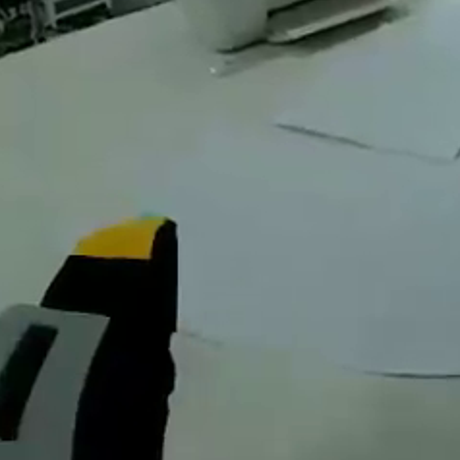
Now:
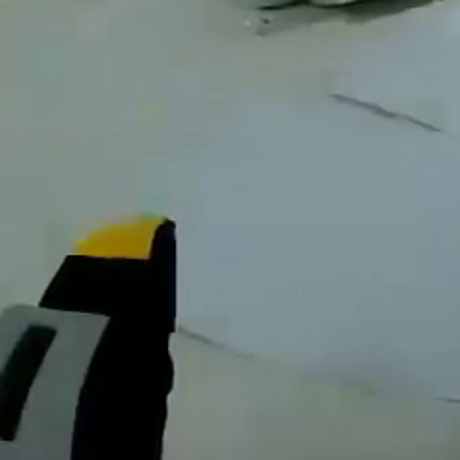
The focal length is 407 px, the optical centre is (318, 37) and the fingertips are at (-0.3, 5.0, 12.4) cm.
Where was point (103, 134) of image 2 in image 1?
[92, 173]
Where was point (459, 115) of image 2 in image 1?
[389, 131]
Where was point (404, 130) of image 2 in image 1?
[342, 152]
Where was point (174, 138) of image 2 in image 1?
[149, 171]
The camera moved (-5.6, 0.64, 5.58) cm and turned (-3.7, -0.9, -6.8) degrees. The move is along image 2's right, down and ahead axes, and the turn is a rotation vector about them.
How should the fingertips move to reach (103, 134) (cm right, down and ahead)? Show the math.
Match in image 1: (92, 173)
Lens distortion: too large to triangulate
Depth by eye ≈ 31.3 cm
Right of the camera ≈ -18.9 cm
Down from the camera ≈ 8.5 cm
From the fingertips = (right, down, depth) - fingertips = (-18.9, 8.5, 31.3) - (-0.3, 5.0, 12.4) = (-18.6, 3.5, 18.9) cm
Between the fingers? no
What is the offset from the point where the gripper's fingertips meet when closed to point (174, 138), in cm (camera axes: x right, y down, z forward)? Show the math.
Match in image 1: (149, 171)
Lens distortion: too large to triangulate
Depth by eye ≈ 31.2 cm
Right of the camera ≈ -11.8 cm
Down from the camera ≈ 8.3 cm
From the fingertips = (right, down, depth) - fingertips = (-11.8, 8.3, 31.2) - (-0.3, 5.0, 12.4) = (-11.5, 3.3, 18.8) cm
Between the fingers? no
